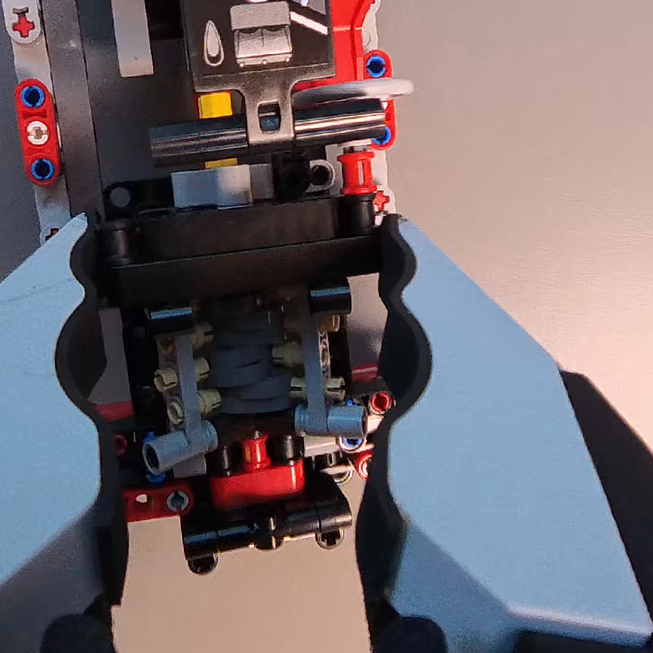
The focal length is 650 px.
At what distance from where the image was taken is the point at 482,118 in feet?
0.578

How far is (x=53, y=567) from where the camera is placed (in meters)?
0.065

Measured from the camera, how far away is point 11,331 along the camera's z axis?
0.303 feet

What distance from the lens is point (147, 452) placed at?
14.0 centimetres

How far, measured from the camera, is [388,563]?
0.077 m

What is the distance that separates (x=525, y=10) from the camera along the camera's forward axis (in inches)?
6.68

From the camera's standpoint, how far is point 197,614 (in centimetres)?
21.0
